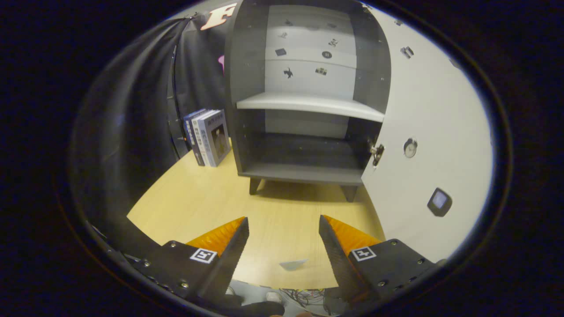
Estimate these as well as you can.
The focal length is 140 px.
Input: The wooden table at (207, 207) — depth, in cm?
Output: Close to 38cm.
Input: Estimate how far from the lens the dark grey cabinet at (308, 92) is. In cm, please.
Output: Depth: 47cm.
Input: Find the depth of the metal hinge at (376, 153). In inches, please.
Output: Roughly 11in from the viewpoint.
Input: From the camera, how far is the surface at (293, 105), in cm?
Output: Depth: 26cm.
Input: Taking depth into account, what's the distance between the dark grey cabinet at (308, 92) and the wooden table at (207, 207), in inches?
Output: Estimated: 22in.
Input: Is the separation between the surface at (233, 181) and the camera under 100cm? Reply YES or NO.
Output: YES
